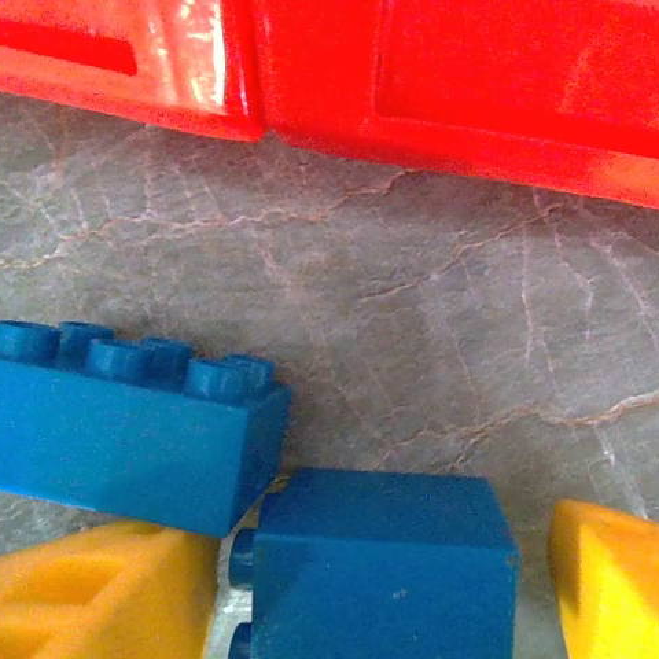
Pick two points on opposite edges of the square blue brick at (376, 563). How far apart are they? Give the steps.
Real span ≈ 4.0 cm
Endpoints: (243, 563), (519, 563)
Apparent span = 519 - 243 = 276 px
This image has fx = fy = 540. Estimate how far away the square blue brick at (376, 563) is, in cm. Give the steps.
Depth = focal length * real span / apparent span = 540 * 4.0 / 276 = 7.8 cm
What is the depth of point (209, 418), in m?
0.077
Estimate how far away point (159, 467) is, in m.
0.077
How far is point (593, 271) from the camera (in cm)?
10.4
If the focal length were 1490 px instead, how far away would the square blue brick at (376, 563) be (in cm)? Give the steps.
Depth = focal length * real span / apparent span = 1490 * 4.0 / 276 = 21.6 cm
